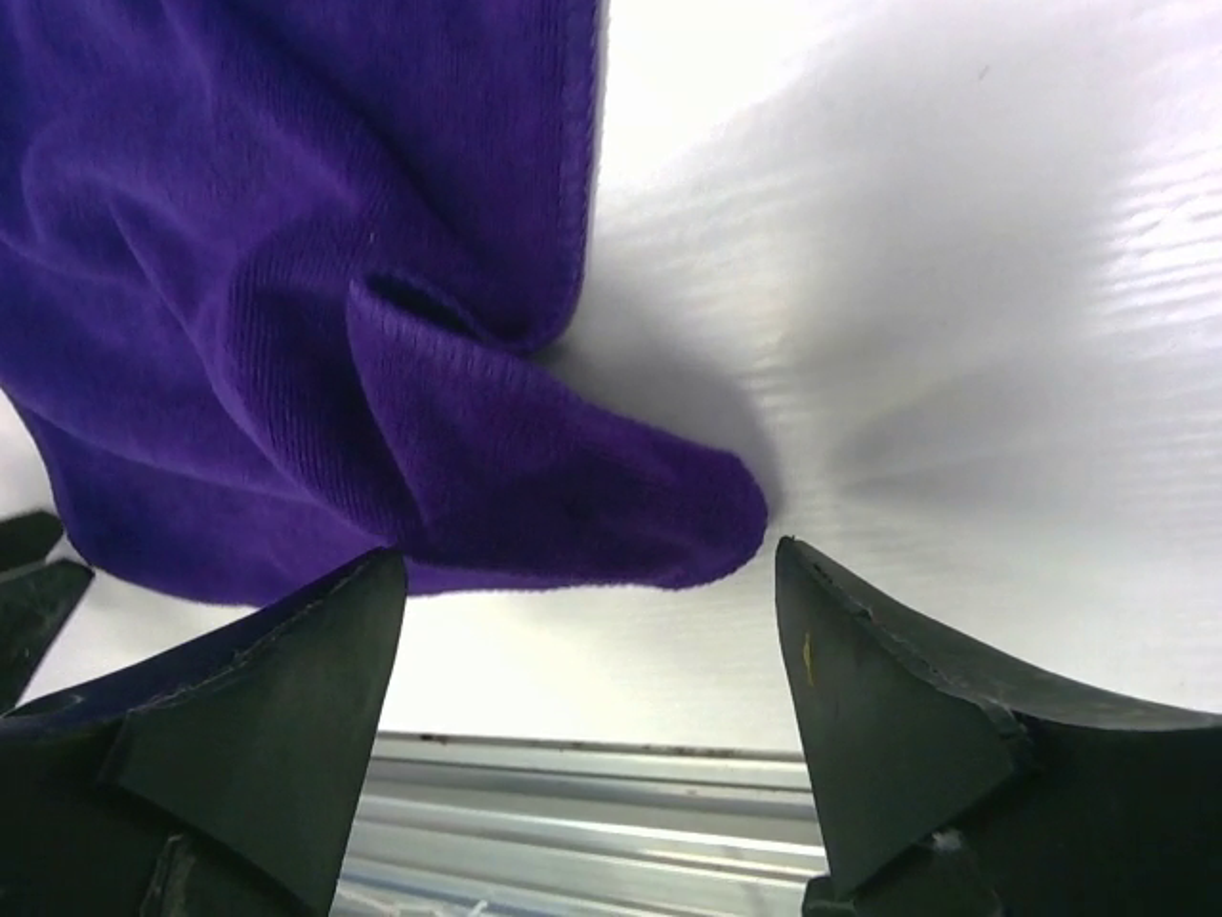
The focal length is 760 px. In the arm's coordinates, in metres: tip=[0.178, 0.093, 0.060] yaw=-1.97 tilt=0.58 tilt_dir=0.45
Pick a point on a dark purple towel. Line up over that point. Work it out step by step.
Dark purple towel: pixel (294, 218)
Where the gripper would land: (632, 510)
Offset right in the image ≈ -0.076 m
Offset up in the image ≈ 0.058 m
Image right, in the arm's axes = (cos(yaw), sin(yaw)) = (cos(-1.97), sin(-1.97)) = (-0.389, -0.921)
Image up, in the arm's axes = (-sin(yaw), cos(yaw)) = (0.921, -0.389)
Move = offset right × image right + offset up × image up = -0.076 × (-0.389, -0.921) + 0.058 × (0.921, -0.389) = (0.083, 0.047) m
Target = tip + move = (0.178, 0.093) + (0.083, 0.047) = (0.261, 0.140) m
Distance to move = √(0.083² + 0.047²) = 0.095 m
Lined up already (within 0.02 m)? 0.095 ≥ 0.02, so no
